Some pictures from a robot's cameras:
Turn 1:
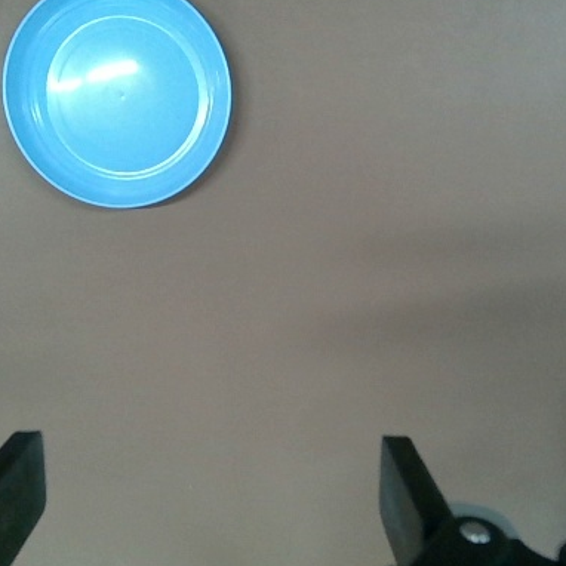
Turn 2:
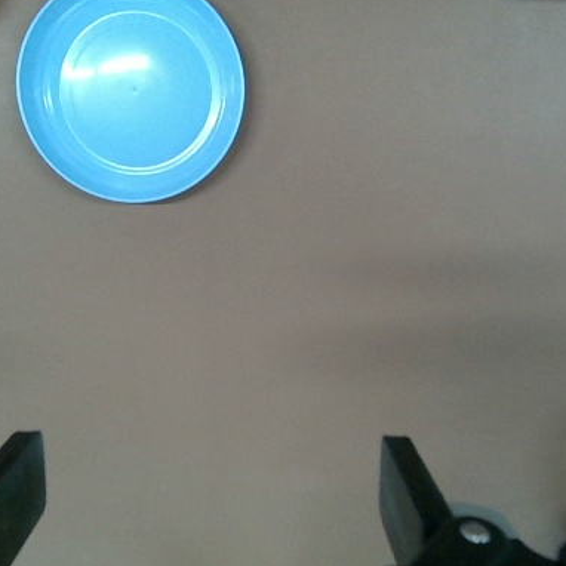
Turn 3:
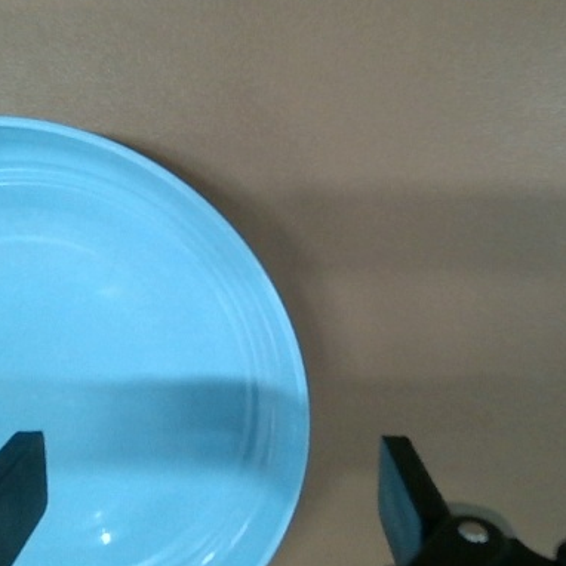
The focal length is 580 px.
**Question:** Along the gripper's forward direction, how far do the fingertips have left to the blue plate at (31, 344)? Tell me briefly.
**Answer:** That'd be 40 millimeters.

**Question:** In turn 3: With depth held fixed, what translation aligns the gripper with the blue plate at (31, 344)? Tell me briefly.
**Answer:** 68 millimeters to the left and 19 millimeters up, roughly.

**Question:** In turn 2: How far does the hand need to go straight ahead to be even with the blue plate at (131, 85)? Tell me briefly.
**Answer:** That'd be 373 millimeters.

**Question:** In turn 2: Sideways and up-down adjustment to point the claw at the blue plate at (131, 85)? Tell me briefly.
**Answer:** Adjust 98 millimeters to the left and 158 millimeters up.

